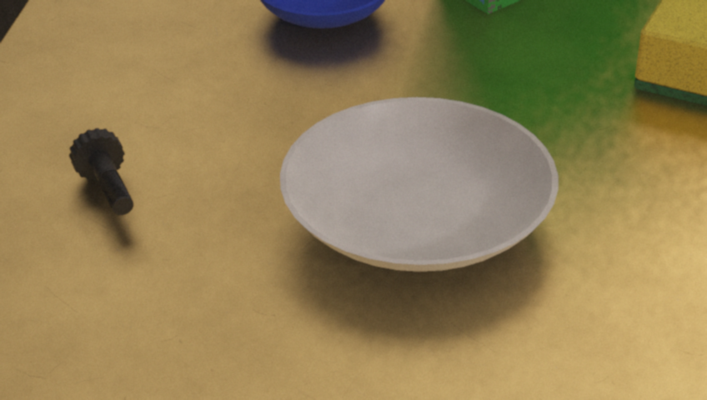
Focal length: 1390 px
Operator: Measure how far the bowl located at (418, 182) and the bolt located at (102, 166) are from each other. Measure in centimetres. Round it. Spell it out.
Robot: seventeen centimetres
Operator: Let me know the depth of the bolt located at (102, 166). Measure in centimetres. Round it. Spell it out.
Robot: seventy-four centimetres
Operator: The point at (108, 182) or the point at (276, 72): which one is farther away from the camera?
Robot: the point at (276, 72)
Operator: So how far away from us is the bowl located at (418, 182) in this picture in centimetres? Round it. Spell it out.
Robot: seventy-five centimetres
